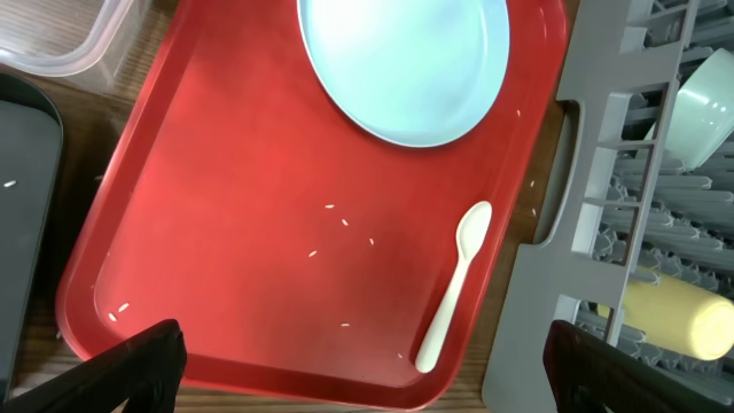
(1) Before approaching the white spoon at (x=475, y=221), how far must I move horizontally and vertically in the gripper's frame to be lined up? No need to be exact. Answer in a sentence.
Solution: To center the white spoon at (x=475, y=221) on the tool axis, the gripper moves 0.10 meters to the right and 0.09 meters down.
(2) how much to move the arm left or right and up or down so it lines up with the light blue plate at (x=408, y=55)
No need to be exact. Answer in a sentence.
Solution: The in-plane displacement between the gripper axis and the light blue plate amounts to 0.03 meters to the right and 0.05 meters up.
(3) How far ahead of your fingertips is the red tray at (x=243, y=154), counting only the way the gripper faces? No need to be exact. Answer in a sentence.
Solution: Ignoring sideways offset, the red tray is ahead of the fingertips along the gripper's pointing direction by 0.17 meters.
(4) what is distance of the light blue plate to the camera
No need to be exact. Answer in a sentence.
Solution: The light blue plate lies at roughly 0.30 meters from the camera.
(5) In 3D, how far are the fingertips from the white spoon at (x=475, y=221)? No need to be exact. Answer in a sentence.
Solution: The white spoon lies roughly 0.26 meters from the fingertips.
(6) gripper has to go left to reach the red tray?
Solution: Yes
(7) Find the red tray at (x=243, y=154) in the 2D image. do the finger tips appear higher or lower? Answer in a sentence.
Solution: The finger tips are lower in the 2D image.
